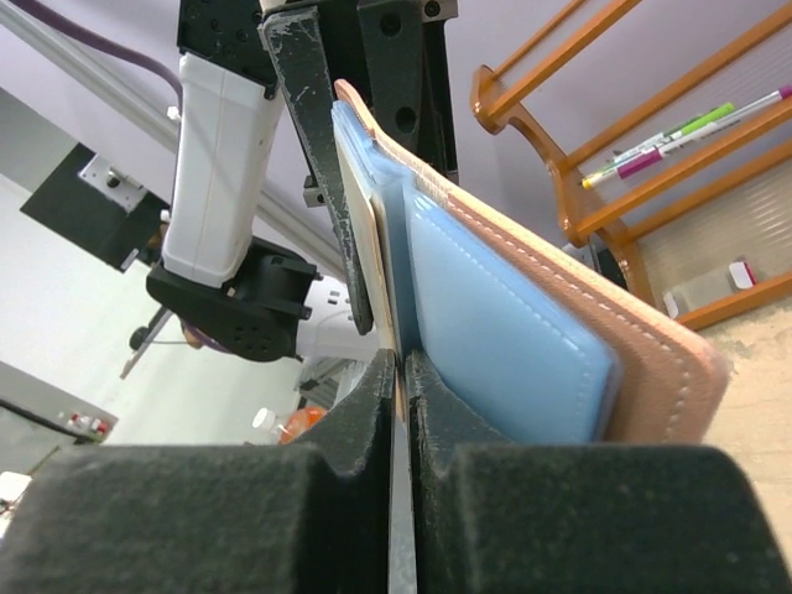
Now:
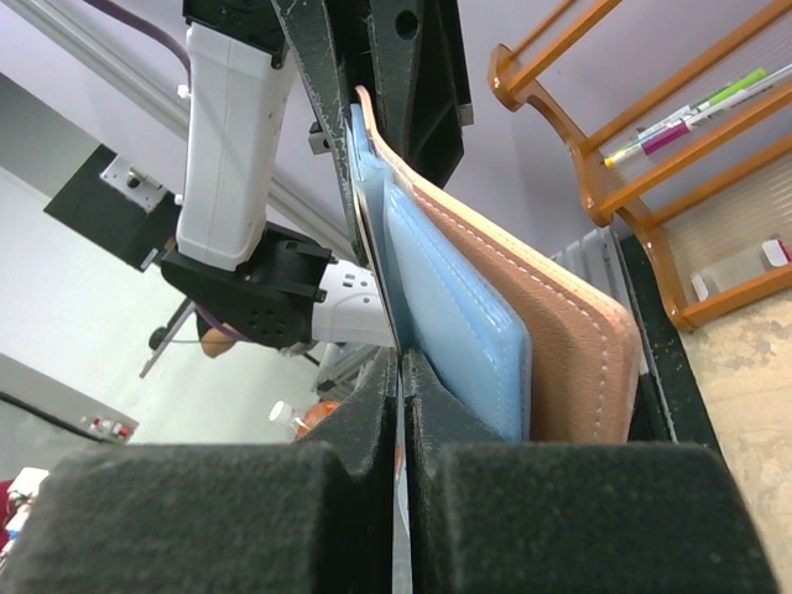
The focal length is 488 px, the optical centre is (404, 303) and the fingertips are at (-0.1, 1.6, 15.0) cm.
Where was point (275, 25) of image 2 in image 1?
[268, 60]
